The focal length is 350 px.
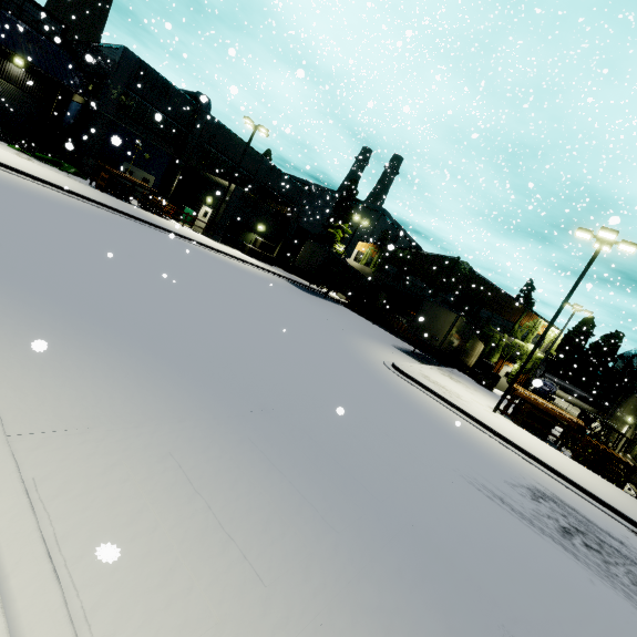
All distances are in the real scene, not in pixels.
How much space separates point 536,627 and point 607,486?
45.7ft

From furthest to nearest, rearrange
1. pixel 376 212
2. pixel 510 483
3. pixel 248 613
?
pixel 376 212 → pixel 510 483 → pixel 248 613

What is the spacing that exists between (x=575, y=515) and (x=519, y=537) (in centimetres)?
470

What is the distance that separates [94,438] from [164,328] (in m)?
4.18

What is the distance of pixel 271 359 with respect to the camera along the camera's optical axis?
9521 millimetres

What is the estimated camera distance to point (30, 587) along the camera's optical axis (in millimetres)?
2329

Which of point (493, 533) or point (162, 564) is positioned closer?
point (162, 564)

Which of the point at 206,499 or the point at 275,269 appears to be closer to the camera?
the point at 206,499

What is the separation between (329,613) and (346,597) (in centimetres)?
32

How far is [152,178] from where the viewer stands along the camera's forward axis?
105ft

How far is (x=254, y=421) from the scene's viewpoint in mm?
6019

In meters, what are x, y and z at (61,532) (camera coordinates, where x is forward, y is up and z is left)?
(2.83, -1.74, 2.09)

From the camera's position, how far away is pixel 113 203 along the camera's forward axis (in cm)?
2086

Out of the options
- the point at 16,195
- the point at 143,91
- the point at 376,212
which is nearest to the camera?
the point at 16,195

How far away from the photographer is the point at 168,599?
278 cm

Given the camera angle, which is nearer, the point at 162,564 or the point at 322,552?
the point at 162,564

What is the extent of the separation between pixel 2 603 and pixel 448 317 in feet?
80.4

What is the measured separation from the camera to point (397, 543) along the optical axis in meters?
4.91

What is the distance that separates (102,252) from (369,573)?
11.3 m

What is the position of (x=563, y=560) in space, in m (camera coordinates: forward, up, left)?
(7.09, -4.72, -4.78)

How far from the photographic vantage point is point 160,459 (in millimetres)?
4110

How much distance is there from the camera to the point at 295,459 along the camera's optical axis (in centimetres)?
556

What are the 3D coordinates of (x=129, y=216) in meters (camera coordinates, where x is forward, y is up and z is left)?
(20.07, 5.86, 10.91)
